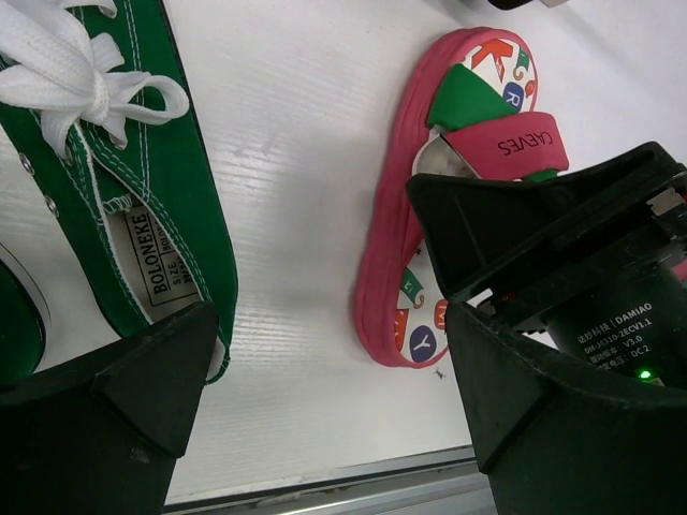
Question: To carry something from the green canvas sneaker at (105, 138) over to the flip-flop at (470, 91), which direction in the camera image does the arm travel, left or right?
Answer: Right

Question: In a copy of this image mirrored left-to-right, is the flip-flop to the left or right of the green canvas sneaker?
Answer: Left

